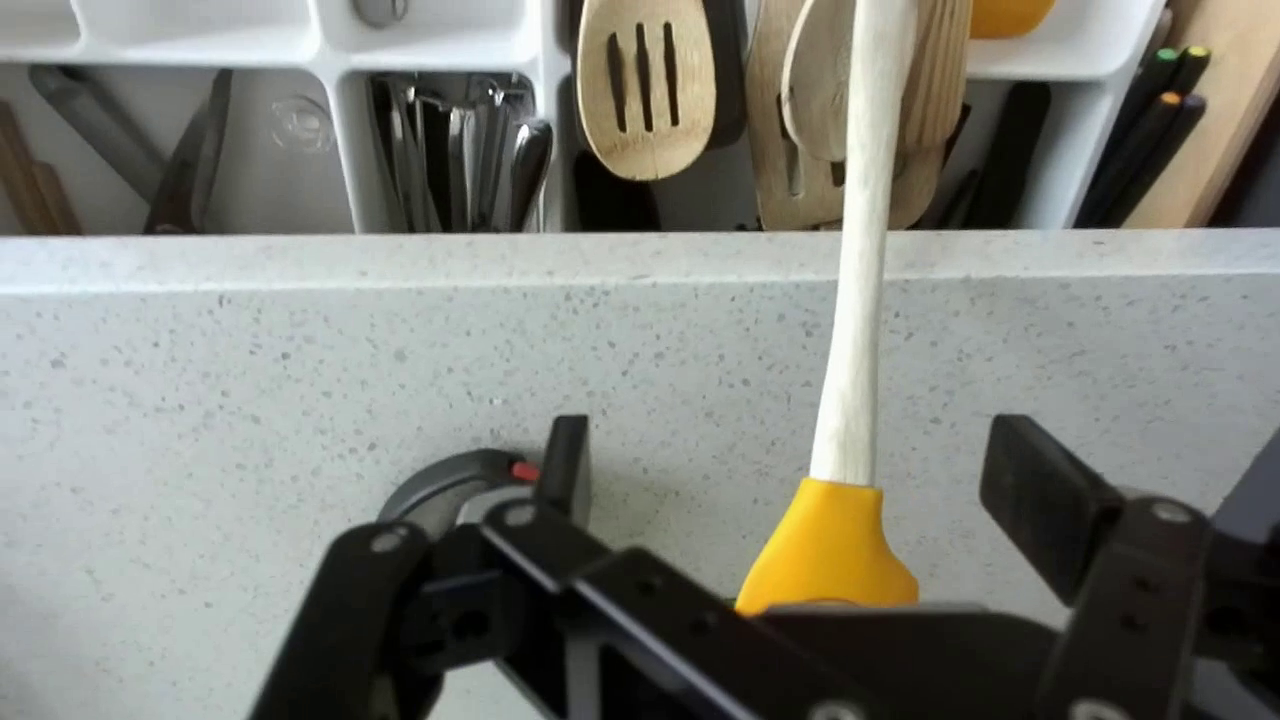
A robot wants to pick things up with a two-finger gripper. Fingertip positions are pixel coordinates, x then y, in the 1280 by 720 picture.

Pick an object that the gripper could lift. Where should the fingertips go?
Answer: [[787, 454], [920, 549]]

